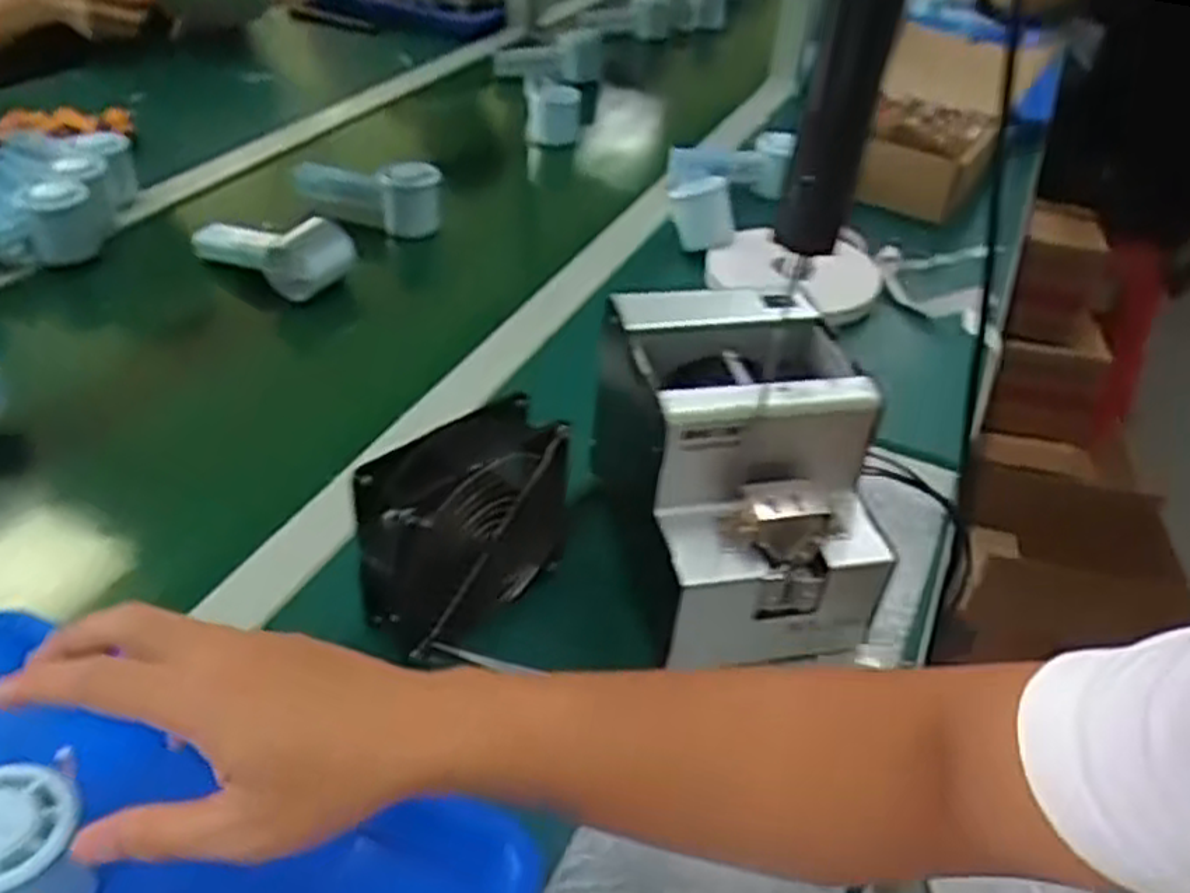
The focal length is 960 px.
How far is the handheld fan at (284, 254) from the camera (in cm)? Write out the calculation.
Endpoints: (194, 253), (355, 245)
Physical span ≈ 14.7 cm
Apparent span = √((355 - 194)² + (253 - 245)²) = 161 px
Distance from the camera = focal length × physical span / apparent span = 960 × 14.7 / 161 = 87.7 cm
